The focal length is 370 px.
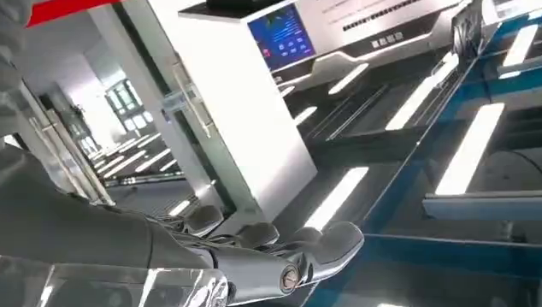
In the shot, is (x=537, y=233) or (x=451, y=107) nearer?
(x=537, y=233)

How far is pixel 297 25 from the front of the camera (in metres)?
6.493

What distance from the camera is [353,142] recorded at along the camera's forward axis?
4068 millimetres

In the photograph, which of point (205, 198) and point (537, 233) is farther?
point (205, 198)

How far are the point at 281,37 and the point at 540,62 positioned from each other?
12.712ft

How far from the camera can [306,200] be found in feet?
11.783

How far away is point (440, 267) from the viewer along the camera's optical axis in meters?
2.235

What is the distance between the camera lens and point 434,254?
2223 millimetres

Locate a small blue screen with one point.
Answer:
[279,36]

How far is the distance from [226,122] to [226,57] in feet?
1.945

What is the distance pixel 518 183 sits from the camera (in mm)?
2658

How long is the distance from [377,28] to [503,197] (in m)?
4.511

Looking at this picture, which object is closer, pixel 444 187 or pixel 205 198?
pixel 444 187

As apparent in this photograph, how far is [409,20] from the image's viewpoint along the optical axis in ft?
19.001

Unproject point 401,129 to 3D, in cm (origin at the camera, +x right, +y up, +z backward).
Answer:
(132.1, 24.5, -375.2)

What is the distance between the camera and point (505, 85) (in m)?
3.720

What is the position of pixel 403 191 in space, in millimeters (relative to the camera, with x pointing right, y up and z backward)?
(1013, -293, -2854)

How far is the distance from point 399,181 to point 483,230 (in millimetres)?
661
